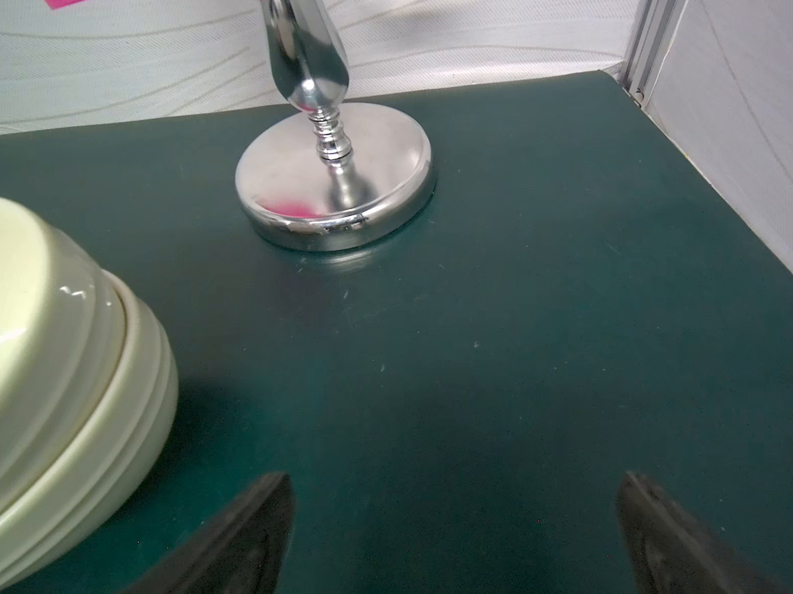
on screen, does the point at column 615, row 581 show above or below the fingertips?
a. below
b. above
a
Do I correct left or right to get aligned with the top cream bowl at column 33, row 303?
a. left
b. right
a
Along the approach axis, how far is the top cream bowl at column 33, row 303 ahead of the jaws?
2.5 cm
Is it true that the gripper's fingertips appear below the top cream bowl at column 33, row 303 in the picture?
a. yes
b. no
a
